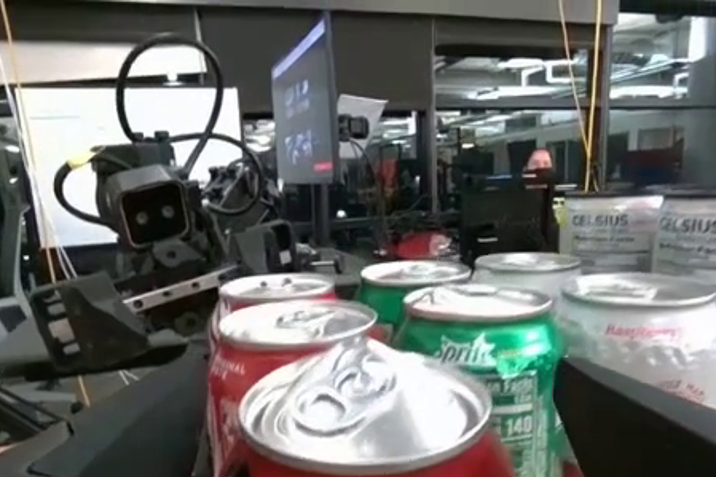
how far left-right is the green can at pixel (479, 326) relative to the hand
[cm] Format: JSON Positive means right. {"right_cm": 3.3}
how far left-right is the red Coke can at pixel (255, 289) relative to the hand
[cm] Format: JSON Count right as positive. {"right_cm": -5.0}
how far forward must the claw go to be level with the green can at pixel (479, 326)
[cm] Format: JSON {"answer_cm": 5.8}
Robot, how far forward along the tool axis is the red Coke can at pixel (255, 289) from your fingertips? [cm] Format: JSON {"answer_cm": 11.6}
